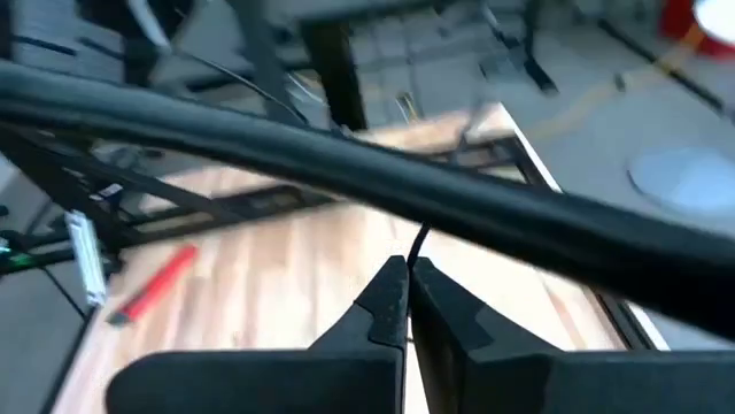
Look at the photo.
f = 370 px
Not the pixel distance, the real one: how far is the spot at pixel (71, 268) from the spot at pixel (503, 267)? 729 mm
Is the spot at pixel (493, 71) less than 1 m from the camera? no
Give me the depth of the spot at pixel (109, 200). 639 mm
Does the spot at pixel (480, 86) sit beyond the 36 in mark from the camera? yes
